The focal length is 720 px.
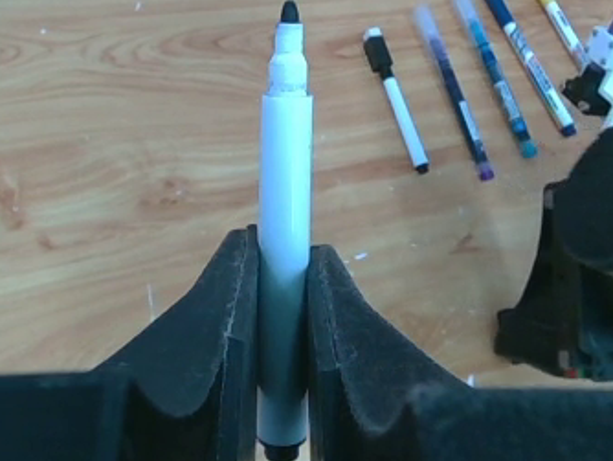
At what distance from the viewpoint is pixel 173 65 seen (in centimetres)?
45.4

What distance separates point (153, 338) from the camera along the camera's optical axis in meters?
0.093

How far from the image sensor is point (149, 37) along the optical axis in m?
0.456

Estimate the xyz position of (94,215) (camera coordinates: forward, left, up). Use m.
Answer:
(0.406, 0.121, 0.009)

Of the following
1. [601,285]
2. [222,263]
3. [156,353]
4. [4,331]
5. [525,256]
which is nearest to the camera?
[156,353]

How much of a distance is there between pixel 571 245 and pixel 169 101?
0.271 meters

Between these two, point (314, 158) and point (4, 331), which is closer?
point (4, 331)

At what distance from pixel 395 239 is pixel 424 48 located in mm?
157

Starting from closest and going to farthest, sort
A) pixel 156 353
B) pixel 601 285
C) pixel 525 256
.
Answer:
1. pixel 156 353
2. pixel 601 285
3. pixel 525 256

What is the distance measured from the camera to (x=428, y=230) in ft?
1.548

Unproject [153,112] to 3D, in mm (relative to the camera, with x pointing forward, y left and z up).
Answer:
(439, 95, 73)

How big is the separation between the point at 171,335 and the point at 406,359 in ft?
0.099

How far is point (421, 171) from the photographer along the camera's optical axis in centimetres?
48.2

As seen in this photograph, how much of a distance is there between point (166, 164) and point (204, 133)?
0.033 m

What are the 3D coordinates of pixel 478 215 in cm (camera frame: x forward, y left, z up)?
(48.8, -11.6, 1.0)

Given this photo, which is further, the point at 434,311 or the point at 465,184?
the point at 465,184

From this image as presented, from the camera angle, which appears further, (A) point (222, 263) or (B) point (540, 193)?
(B) point (540, 193)

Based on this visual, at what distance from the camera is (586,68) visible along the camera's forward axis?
1.200 feet

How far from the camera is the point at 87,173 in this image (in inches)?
16.24

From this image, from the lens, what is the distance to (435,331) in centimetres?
44.9

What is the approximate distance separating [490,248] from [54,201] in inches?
10.97

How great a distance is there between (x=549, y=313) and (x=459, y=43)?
23.3 cm

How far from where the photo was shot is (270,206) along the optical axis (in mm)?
126
